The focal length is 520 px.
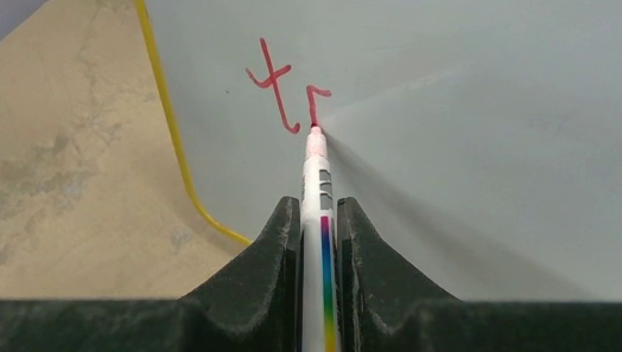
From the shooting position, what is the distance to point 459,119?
0.17 m

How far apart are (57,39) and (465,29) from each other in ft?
1.52

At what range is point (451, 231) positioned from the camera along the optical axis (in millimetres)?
200

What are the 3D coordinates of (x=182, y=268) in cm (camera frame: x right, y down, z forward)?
(-8.1, 5.8, 33.2)

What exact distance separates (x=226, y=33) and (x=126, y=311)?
0.19 metres

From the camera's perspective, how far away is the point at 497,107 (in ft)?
0.52

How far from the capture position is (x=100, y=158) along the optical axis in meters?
0.40

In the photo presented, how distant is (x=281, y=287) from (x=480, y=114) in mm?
103

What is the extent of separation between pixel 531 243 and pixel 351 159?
7.5 centimetres

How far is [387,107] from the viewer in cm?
18.4

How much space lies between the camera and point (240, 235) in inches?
11.88

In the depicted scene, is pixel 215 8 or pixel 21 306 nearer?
pixel 21 306

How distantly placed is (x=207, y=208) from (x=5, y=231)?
0.19 meters

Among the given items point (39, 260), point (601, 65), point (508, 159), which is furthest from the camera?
point (39, 260)

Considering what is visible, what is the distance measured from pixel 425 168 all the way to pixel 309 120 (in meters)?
0.05

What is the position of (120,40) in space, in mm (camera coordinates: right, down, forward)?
(-173, -123, 469)

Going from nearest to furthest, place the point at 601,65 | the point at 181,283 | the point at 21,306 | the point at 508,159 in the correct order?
1. the point at 21,306
2. the point at 601,65
3. the point at 508,159
4. the point at 181,283

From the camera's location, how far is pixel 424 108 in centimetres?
17.5

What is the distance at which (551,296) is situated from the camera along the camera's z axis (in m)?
0.19

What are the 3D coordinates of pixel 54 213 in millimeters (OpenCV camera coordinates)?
(-191, 28, 389)

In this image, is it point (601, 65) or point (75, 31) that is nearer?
point (601, 65)

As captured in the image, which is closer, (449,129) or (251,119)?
(449,129)

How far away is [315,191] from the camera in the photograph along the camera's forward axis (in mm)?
164
